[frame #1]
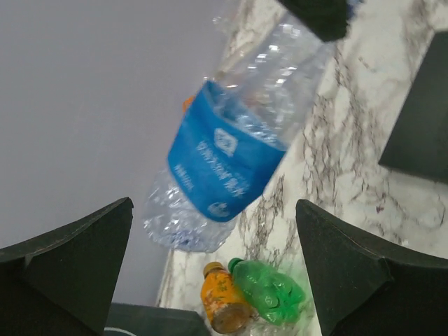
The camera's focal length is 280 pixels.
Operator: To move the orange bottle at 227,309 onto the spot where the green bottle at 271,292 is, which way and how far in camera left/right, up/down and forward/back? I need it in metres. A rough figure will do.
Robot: 0.05m to the right; 0.06m up; 0.07m back
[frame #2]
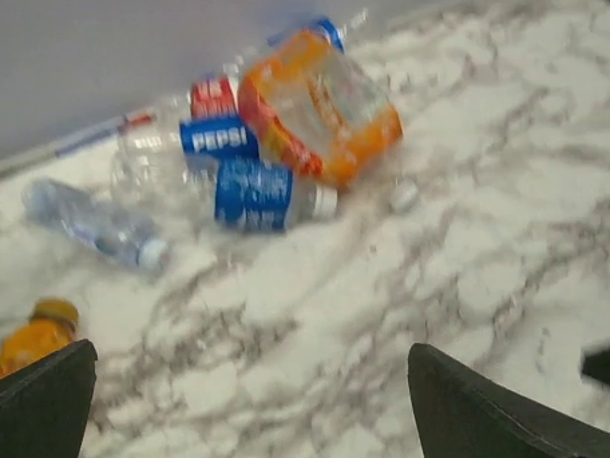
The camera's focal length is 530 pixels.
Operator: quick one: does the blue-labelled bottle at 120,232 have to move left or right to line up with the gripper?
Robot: Right
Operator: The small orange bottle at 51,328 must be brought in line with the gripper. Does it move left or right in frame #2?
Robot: Right
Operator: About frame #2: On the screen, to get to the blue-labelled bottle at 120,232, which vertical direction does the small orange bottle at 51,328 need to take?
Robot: Up
